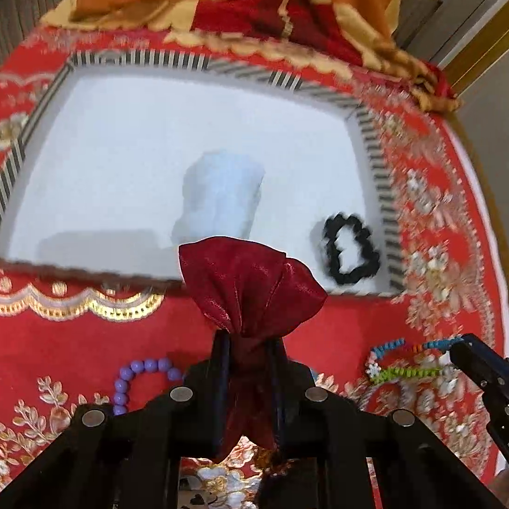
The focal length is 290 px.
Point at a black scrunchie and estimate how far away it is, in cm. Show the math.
Location: (333, 223)
Endpoints: (336, 215), (360, 280)
Size in the image = sqrt((360 - 336)^2 + (280 - 215)^2) = 69 px
Physical size: about 6.0 cm
Depth = focal length * physical size / size in the image = 290 * 6.0 / 69 = 25.2 cm
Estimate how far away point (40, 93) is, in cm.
21.2
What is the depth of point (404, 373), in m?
0.234
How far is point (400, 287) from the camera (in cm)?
21.4
